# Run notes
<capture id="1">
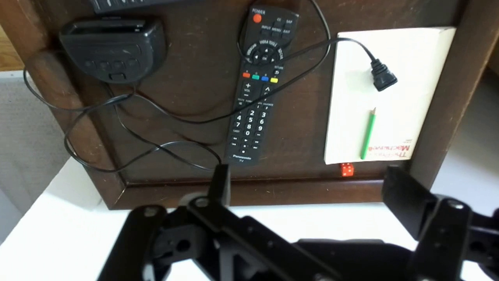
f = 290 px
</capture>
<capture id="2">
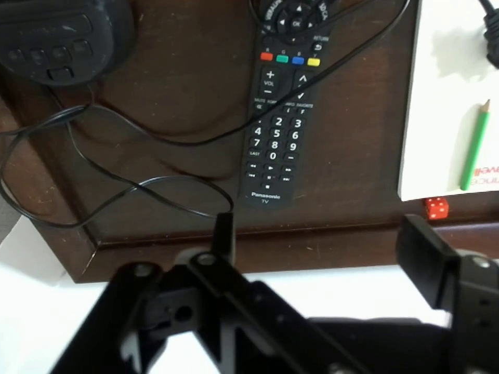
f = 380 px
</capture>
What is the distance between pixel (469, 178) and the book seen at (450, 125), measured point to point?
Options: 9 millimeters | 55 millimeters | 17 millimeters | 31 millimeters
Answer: 55 millimeters
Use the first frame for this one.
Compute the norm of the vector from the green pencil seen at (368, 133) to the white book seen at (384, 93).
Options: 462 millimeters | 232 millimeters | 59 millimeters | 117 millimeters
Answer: 59 millimeters
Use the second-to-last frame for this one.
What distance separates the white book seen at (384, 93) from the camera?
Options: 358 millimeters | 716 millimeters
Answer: 358 millimeters
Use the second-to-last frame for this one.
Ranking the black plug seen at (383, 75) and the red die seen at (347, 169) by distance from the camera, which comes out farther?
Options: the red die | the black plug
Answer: the red die
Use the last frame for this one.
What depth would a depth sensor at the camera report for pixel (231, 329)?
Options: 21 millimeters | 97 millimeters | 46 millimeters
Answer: 97 millimeters
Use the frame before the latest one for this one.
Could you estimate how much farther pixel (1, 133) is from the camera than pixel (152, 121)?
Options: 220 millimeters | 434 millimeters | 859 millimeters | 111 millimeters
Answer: 859 millimeters
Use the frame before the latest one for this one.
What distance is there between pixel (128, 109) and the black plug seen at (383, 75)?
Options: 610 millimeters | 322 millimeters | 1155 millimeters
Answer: 322 millimeters
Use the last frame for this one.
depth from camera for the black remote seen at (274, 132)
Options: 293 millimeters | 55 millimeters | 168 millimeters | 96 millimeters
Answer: 293 millimeters
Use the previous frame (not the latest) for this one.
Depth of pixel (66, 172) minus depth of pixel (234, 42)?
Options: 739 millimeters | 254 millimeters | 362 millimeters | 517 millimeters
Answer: 254 millimeters
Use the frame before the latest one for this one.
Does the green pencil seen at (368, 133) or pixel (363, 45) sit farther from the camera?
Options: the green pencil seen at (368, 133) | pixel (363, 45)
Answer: the green pencil seen at (368, 133)
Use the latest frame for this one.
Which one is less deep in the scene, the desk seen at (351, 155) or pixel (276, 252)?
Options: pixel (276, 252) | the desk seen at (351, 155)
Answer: the desk seen at (351, 155)
